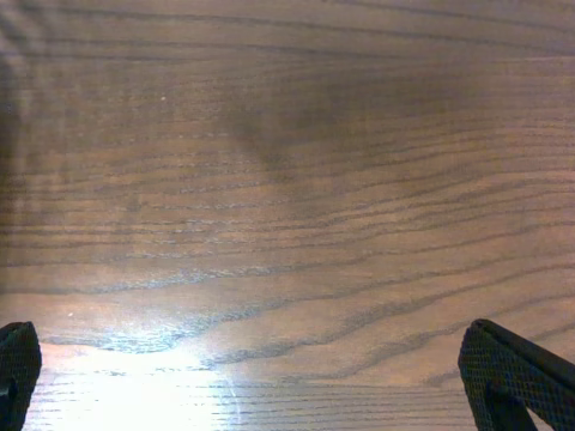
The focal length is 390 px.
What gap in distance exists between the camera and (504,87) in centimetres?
23.8

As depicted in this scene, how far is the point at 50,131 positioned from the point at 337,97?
17.9 cm

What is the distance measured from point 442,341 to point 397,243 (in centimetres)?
6.1

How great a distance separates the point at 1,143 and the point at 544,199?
1.082 ft

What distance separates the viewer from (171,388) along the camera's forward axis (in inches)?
8.75

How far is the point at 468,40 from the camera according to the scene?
0.787 feet

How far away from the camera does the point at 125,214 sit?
228 mm

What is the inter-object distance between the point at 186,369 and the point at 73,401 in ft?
0.234

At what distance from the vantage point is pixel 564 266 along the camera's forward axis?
23.2 cm

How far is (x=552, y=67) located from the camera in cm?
24.0

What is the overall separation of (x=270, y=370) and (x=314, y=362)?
0.026 metres

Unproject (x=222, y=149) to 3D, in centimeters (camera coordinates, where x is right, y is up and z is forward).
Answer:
(-4.0, 4.0, 23.2)

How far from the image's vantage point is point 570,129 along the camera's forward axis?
0.238 meters

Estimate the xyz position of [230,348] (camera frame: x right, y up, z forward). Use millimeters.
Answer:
(-33, -78, 225)

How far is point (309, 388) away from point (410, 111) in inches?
6.76

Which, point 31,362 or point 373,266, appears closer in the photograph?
point 31,362

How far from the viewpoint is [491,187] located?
23.4cm

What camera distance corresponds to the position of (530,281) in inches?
9.10

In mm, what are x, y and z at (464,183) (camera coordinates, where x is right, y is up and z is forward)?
(102, 18, 234)

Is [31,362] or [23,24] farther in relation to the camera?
[23,24]
